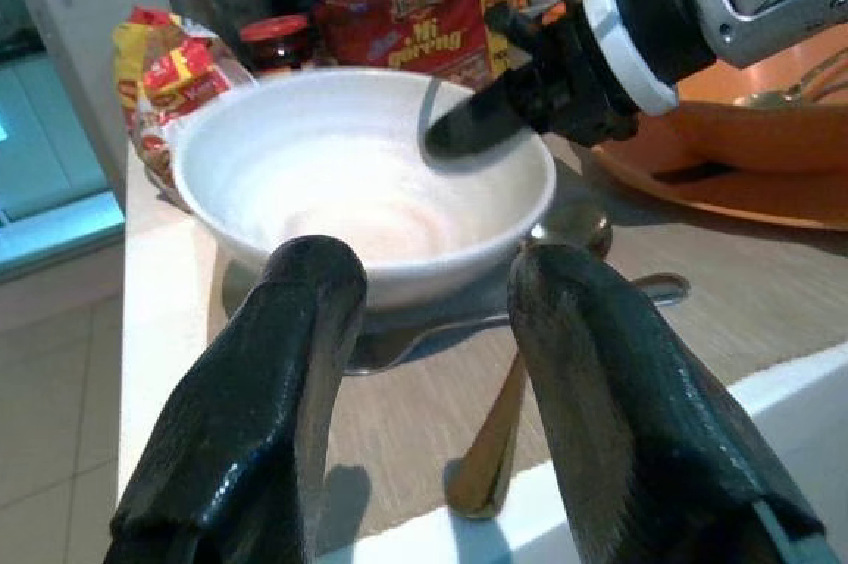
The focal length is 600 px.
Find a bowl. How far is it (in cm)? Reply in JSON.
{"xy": [349, 190], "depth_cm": 33.6}
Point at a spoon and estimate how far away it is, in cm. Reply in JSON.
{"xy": [496, 431], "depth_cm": 22.2}
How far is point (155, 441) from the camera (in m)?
0.062
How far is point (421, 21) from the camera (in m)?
0.504
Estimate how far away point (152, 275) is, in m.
0.393
